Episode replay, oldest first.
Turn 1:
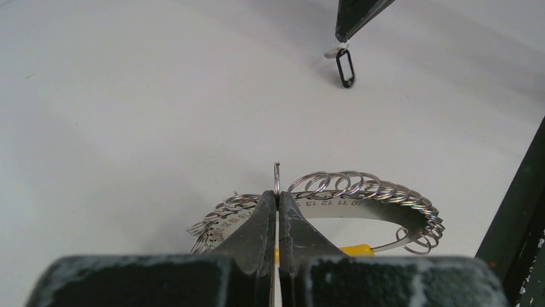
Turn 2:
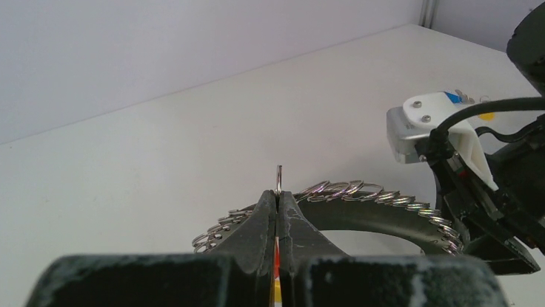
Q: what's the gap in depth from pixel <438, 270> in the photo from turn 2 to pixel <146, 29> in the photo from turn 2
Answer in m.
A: 0.569
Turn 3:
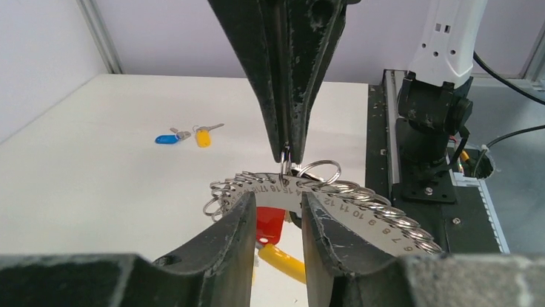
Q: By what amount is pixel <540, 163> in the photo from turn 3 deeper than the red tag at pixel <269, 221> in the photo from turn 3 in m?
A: 0.294
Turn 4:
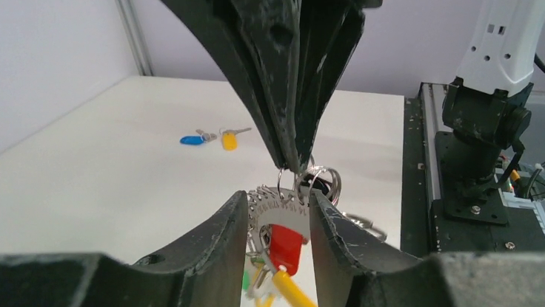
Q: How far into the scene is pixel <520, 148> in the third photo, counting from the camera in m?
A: 0.503
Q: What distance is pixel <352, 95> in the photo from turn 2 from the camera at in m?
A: 0.614
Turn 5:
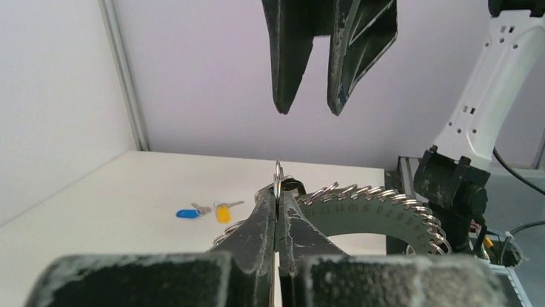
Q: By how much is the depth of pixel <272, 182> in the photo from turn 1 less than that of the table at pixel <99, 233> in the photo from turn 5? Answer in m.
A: 0.260
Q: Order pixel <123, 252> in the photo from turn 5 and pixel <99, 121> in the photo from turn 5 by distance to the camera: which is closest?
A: pixel <123, 252> in the photo from turn 5
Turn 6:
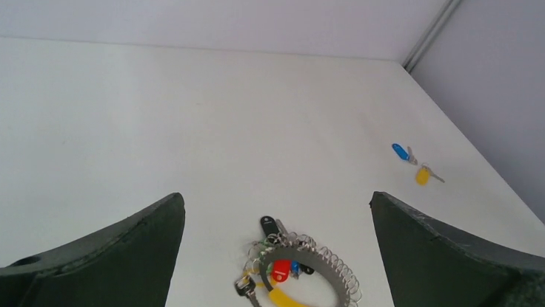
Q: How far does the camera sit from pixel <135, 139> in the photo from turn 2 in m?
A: 0.562
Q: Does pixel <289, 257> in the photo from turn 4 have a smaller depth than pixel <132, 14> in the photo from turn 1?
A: yes
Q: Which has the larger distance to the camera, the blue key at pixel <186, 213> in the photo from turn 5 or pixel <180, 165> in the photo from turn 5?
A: pixel <180, 165> in the photo from turn 5
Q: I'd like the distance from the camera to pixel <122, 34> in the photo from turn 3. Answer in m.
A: 0.850
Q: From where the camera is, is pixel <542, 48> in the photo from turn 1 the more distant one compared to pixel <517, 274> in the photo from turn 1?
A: yes
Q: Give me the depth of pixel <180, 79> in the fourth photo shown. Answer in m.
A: 0.831
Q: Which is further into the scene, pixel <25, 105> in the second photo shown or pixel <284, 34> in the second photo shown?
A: pixel <284, 34> in the second photo shown
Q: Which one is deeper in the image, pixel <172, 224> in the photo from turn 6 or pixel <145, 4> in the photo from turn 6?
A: pixel <145, 4> in the photo from turn 6
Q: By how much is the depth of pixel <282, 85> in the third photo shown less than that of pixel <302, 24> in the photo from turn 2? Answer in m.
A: 0.616
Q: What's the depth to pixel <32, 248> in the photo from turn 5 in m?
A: 0.549
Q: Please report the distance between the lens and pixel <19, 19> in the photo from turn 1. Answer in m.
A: 0.479
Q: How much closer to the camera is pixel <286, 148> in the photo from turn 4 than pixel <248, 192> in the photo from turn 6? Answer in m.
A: 0.346
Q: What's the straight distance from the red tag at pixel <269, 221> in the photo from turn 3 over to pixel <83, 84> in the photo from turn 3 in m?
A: 0.839
